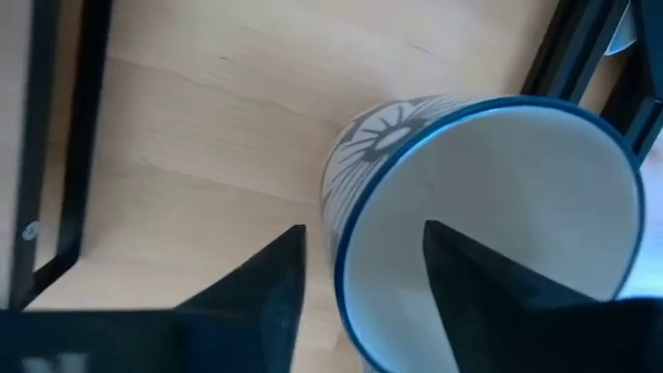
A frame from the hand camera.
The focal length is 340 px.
depth of the spot at [538, 73]
I need it in centimeters. Roughly is fine. Leave out the unit.

18

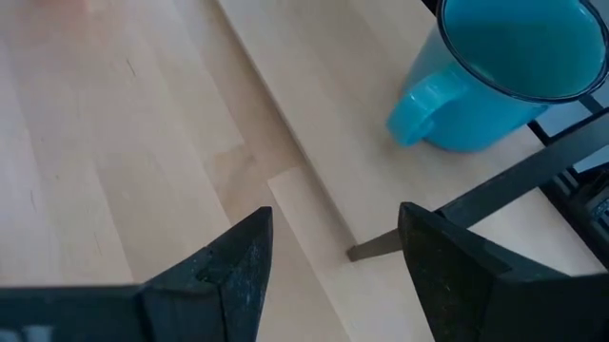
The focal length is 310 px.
depth of the spot at [425, 182]
I need it in centimeters. Roughly is fine. Leave out the unit.

26

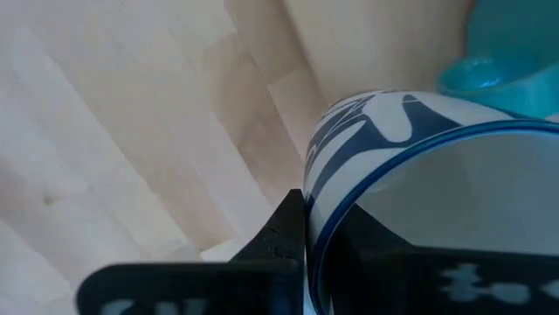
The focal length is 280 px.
depth of the spot at [382, 73]
I need it in centimeters. Roughly is fine. Leave out the unit.

20

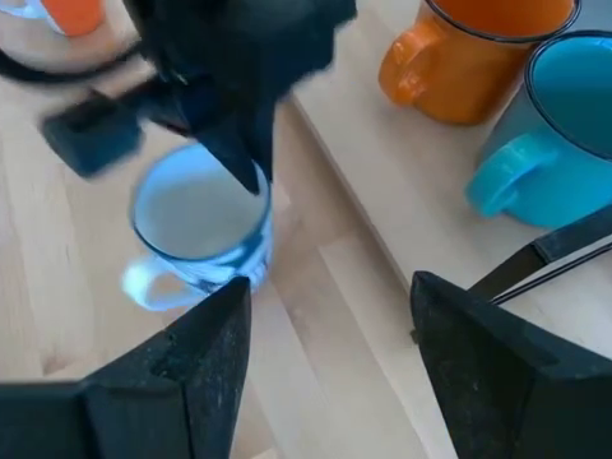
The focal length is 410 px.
depth of the spot at [91, 41]
I need it in centimeters. Roughly is fine. Leave out the unit.

47

